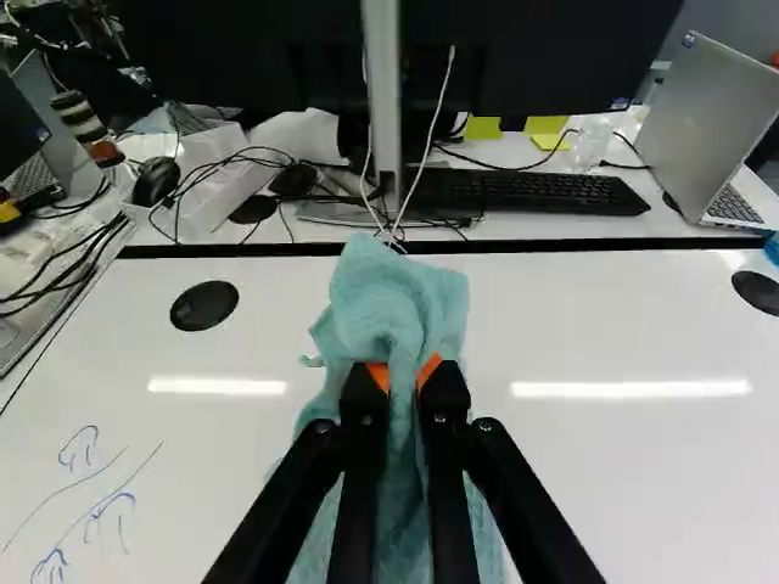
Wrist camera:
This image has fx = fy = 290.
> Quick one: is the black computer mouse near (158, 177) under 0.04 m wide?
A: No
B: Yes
A: No
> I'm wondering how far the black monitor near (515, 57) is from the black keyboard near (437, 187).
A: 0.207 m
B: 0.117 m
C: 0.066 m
A: 0.207 m
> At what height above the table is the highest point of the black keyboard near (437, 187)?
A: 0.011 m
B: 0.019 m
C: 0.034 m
C: 0.034 m
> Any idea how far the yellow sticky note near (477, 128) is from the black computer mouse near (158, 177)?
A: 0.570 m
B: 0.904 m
A: 0.570 m
